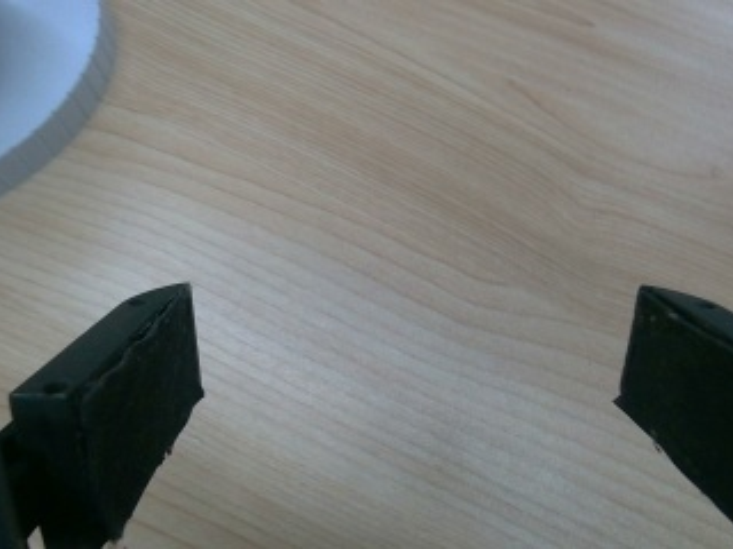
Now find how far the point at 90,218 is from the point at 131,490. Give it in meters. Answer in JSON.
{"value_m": 0.142}
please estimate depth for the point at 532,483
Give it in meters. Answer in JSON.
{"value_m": 0.157}
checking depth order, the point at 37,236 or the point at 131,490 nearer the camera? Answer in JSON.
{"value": "point at 131,490"}
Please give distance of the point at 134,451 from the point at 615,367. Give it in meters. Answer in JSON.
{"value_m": 0.158}
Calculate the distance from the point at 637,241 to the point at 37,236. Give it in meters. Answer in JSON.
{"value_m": 0.225}
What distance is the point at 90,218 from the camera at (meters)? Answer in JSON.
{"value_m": 0.183}
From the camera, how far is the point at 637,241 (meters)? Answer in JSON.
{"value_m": 0.193}
